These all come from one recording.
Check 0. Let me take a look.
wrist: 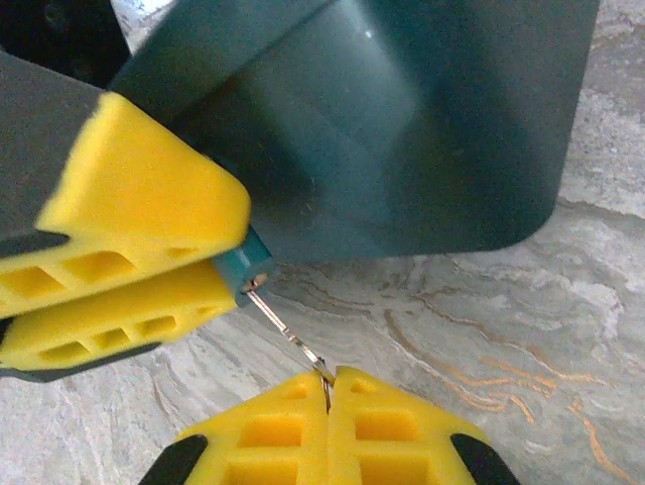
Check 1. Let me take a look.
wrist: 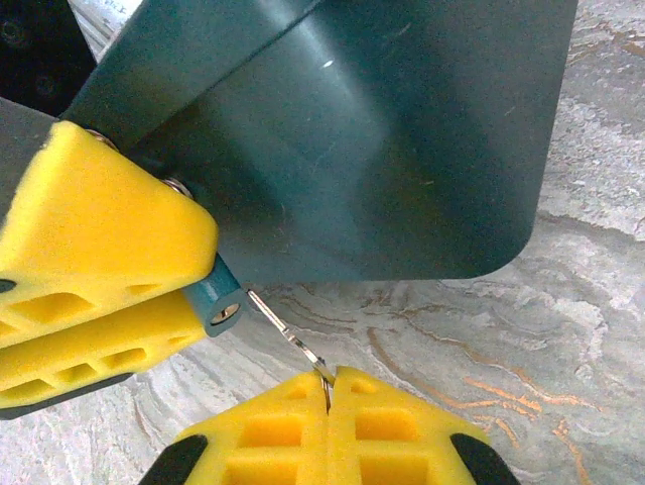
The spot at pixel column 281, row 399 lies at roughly 0.076 meters from the camera.
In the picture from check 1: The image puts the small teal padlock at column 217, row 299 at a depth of 0.087 meters.
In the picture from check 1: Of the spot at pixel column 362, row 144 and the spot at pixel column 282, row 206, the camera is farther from the spot at pixel column 282, row 206.
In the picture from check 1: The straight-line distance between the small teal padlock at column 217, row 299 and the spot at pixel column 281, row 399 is 0.026 meters.
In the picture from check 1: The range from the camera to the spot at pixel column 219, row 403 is 0.173 meters.
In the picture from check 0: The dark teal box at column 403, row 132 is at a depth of 0.072 meters.
